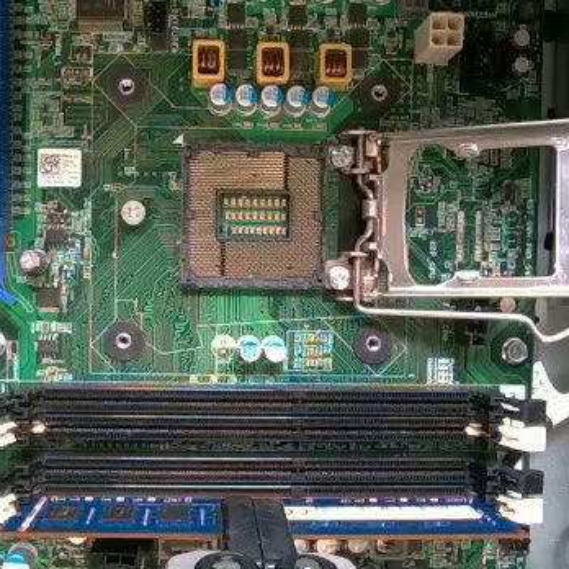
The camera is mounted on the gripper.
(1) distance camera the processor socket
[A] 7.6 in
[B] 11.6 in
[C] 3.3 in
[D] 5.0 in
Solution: [A] 7.6 in
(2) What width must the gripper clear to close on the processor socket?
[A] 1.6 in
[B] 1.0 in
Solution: [A] 1.6 in
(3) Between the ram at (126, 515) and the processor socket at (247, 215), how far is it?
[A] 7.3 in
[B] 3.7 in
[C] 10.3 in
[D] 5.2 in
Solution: [B] 3.7 in
